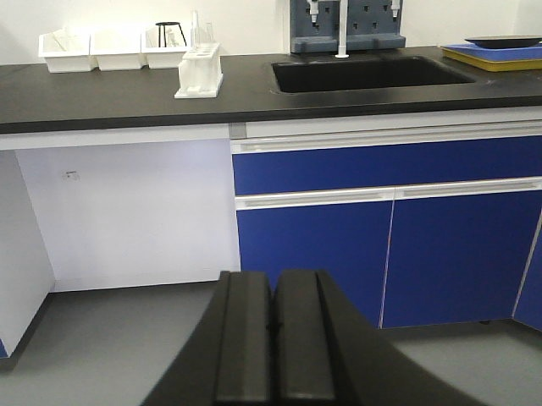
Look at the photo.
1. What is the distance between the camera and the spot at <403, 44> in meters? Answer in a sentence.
The z-distance from the camera to the spot at <403, 44> is 1.48m.
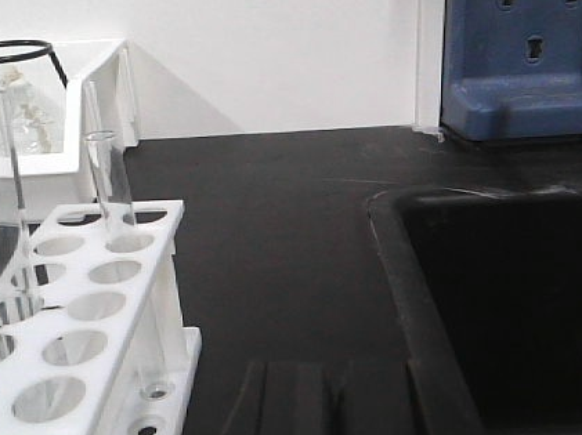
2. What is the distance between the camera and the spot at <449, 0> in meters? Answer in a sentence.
The z-distance from the camera to the spot at <449, 0> is 0.71m.
